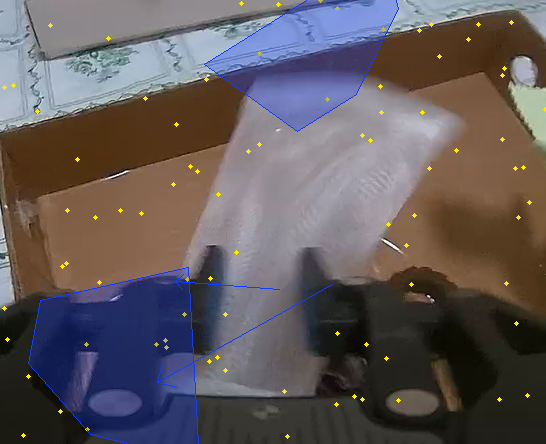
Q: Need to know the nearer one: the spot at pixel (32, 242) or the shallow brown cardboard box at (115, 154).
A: That's the spot at pixel (32, 242).
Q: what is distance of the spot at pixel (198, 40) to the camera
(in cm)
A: Its depth is about 34.6 centimeters.
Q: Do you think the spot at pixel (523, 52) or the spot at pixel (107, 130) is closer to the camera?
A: The spot at pixel (107, 130) is in front.
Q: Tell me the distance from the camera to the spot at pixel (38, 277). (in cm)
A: I'd say 22.2 centimeters.
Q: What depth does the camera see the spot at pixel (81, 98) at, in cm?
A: Roughly 31.3 centimeters.
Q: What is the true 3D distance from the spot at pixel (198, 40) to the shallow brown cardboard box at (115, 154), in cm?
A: That's roughly 12.6 centimeters.
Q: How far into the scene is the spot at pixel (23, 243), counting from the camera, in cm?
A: The spot at pixel (23, 243) sits about 21.2 centimeters away.
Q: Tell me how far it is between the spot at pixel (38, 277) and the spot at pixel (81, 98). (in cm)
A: About 14.3 centimeters, straight-line.
